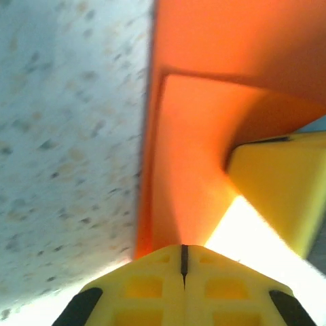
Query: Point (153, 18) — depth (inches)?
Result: roughly 2.8 in
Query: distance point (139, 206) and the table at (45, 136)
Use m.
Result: roughly 0.038 m
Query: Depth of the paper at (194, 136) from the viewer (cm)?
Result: roughly 9.2 cm
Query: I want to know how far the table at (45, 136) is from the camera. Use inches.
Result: roughly 2.7 in
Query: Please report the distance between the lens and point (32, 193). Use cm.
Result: roughly 7.2 cm
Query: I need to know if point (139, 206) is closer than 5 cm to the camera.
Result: nope
